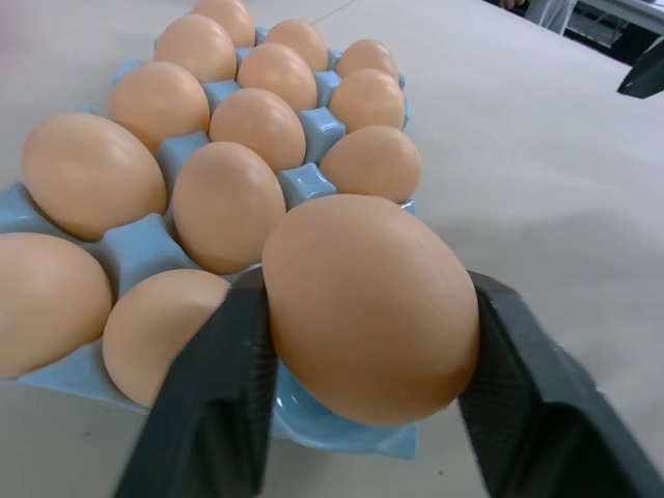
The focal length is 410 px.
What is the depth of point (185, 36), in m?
0.193
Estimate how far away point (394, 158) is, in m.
0.174
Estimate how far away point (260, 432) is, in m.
0.066
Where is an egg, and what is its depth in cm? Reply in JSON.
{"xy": [367, 306], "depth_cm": 7.0}
